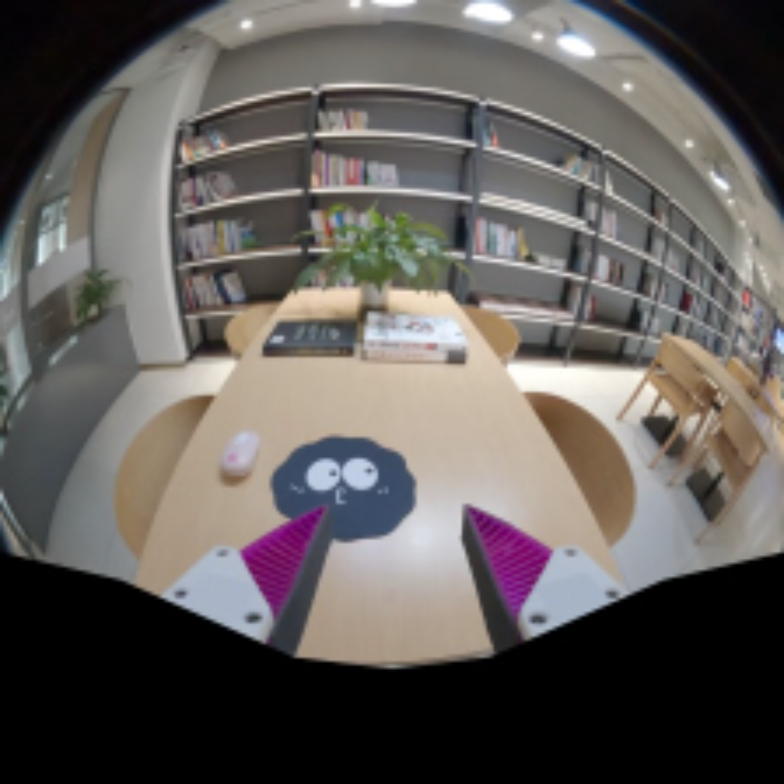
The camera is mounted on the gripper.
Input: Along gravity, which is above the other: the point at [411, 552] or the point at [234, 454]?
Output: the point at [234, 454]
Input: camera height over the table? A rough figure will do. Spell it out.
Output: three hundred seventy-six millimetres
